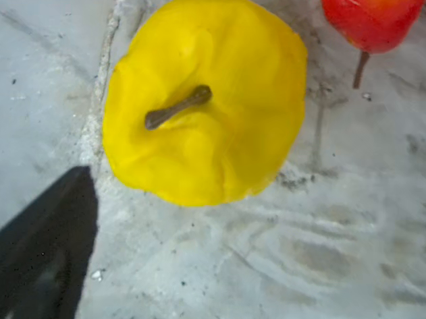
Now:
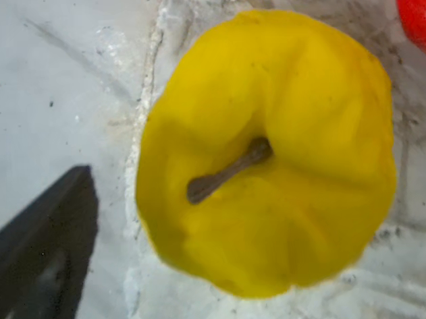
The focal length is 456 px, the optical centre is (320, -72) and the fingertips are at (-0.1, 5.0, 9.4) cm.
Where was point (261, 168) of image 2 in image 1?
[202, 106]
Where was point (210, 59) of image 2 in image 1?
[164, 23]
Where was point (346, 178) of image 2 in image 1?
[266, 107]
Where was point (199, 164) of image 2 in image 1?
[154, 102]
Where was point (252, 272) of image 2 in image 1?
[190, 183]
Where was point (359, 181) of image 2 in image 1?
[275, 108]
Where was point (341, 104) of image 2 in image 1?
[264, 55]
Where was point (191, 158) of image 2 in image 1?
[148, 97]
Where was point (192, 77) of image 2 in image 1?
[149, 37]
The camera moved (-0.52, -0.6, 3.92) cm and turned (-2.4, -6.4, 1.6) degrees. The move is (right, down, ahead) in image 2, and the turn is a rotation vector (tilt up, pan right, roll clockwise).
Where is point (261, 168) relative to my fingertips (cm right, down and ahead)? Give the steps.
Match in image 1: (202, 106)
Lens distortion: small
With the camera's turn undone = (202, 106) rotated by (2.4, 6.4, -1.6) degrees = (261, 83)
Shift in y = 83 - 168 = -85 px
Pixels from centre = 83 - (-72) = 155 px
Depth = (focal length * move down - pixels from centre * move ahead) / shift = (456 * (-0.6) - 155 * 3.92) / (-85) = (-273.6 - 607.6) / (-85) = -881.2 / (-85) = 10.4 cm
Right of the camera ≈ -1.3 cm
Down from the camera ≈ 5.1 cm
Offset = (right, down, depth) - fingertips = (-1.3, 5.1, 10.4) - (-0.1, 5.0, 9.4) = (-1.2, 0.1, 1.0) cm
Would the fingertips close on that exact spot? maybe
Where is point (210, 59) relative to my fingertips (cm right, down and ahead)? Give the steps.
Match in image 1: (164, 23)
Lens distortion: small
With the camera's turn undone = (164, 23) rotated by (2.4, 6.4, -1.6) degrees = (222, 4)
Shift in y = 4 - 59 = -55 px
Pixels from centre = 4 - (-72) = 76 px
Depth = (focal length * move down - pixels from centre * move ahead) / shift = (456 * (-0.6) - 76 * 3.92) / (-55) = (-273.6 - 297.92) / (-55) = -571.52 / (-55) = 10.4 cm
Right of the camera ≈ -2.5 cm
Down from the camera ≈ 2.8 cm
Offset = (right, down, depth) - fingertips = (-2.5, 2.8, 10.4) - (-0.1, 5.0, 9.4) = (-2.4, -2.2, 1.0) cm
Would the fingertips close on that exact spot? no
